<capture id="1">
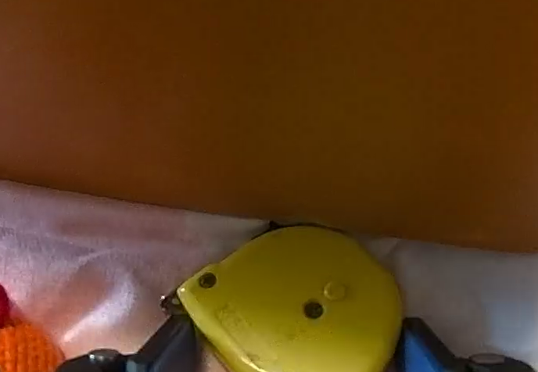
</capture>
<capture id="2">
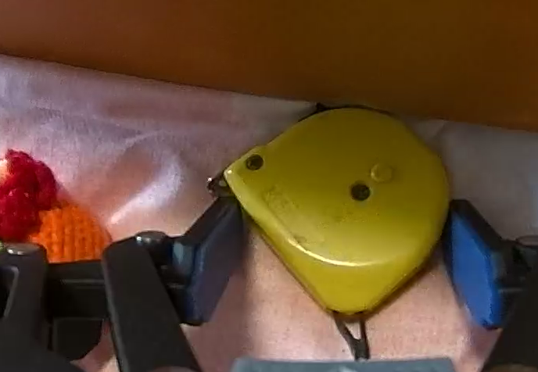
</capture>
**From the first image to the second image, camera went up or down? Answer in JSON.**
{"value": "down"}

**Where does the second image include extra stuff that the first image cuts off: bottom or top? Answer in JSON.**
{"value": "bottom"}

